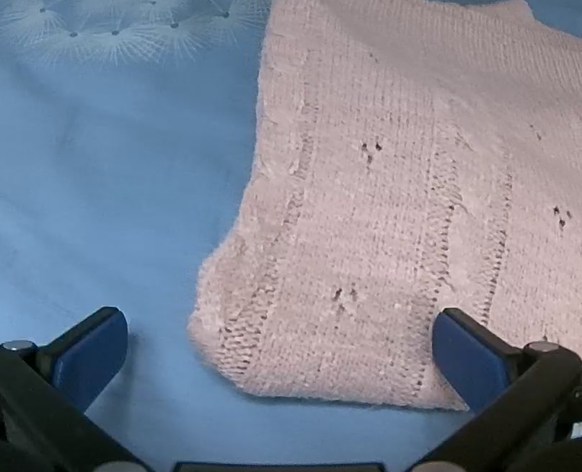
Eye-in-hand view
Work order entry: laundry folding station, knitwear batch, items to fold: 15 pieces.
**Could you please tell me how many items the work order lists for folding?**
15 pieces

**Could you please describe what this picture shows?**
A pale pink knitted item with small openwork holes lies folded on a blue fabric surface with a white pattern at the top left, while two dark gripper fingers with blue pads reach in from the bottom of the view.

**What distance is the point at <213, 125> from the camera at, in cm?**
22.4 centimeters

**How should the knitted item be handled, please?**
Grip a fold of it gently and lift slowly so the knit doesn't snag or stretch.

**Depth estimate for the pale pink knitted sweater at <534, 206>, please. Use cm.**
18.4 centimeters

